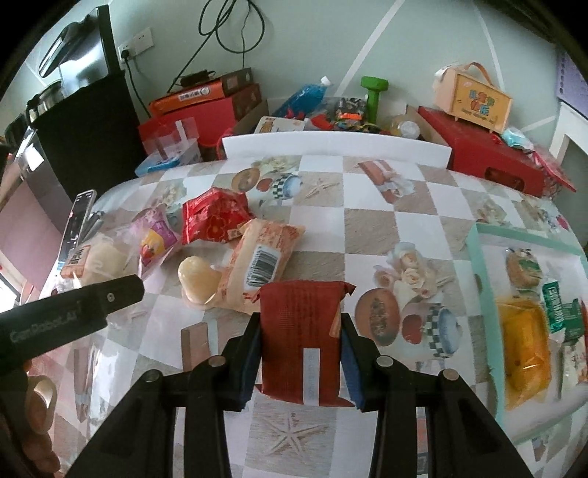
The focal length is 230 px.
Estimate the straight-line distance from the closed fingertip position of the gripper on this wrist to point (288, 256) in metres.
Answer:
0.078

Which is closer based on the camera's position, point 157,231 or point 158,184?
point 157,231

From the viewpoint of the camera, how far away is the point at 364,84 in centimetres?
42.5

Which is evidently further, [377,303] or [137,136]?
[137,136]

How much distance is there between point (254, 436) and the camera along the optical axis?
0.124 m

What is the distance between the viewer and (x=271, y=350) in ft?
0.335

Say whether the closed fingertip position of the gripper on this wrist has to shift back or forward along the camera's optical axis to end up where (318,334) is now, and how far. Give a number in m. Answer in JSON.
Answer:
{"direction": "back", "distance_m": 0.028}

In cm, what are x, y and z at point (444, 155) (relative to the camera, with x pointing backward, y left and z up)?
(-30.0, -25.3, 17.9)

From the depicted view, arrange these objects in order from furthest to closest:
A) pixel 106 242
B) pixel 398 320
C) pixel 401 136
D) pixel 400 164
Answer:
pixel 401 136
pixel 400 164
pixel 398 320
pixel 106 242

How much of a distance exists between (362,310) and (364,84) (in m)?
0.550

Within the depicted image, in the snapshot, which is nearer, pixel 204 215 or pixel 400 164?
pixel 204 215

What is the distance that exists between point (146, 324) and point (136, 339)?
0.020 metres

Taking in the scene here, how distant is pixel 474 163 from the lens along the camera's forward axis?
32.6 centimetres

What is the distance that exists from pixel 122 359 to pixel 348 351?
216mm

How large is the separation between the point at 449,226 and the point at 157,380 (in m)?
0.299

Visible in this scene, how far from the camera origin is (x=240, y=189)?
0.937ft

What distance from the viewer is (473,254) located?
19.1cm

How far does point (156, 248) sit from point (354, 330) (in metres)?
0.207

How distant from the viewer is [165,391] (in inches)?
2.42

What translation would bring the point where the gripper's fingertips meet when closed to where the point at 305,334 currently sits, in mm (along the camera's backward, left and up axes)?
(28, -3, 2)

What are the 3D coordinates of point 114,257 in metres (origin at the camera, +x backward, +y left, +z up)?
(-0.116, 0.123, 0.001)

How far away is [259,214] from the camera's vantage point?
0.260 m

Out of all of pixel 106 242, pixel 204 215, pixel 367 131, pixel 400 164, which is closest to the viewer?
pixel 106 242

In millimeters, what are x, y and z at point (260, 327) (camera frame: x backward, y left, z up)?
(-106, 18, -33)

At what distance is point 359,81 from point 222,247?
57.0 centimetres

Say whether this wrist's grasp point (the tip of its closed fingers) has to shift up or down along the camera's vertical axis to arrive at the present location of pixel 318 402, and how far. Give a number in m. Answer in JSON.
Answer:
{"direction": "down", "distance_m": 0.033}

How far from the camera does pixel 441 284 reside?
186 millimetres
